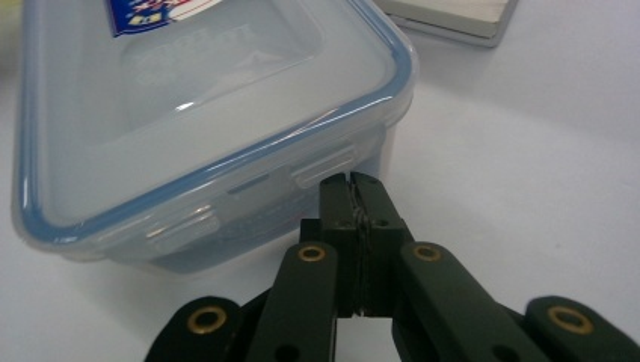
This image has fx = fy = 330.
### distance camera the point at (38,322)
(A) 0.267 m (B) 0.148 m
(B) 0.148 m

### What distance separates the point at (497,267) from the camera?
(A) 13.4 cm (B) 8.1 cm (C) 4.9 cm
(A) 13.4 cm

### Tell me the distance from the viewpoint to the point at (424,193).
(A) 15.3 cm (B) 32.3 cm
(A) 15.3 cm

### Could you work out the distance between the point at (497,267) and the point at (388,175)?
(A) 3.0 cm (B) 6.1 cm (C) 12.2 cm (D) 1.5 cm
(B) 6.1 cm

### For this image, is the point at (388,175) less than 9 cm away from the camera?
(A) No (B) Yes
(A) No

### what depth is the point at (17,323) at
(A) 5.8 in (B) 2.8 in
(A) 5.8 in

